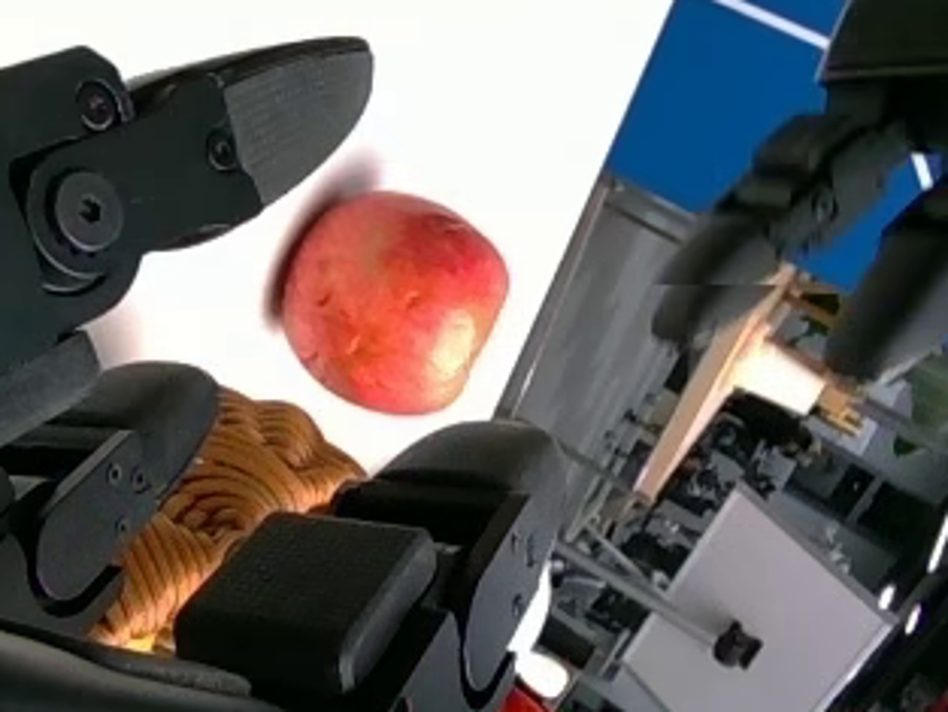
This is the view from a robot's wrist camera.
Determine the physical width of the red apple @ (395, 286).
6.9 centimeters
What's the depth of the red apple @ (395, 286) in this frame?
38.1 centimeters
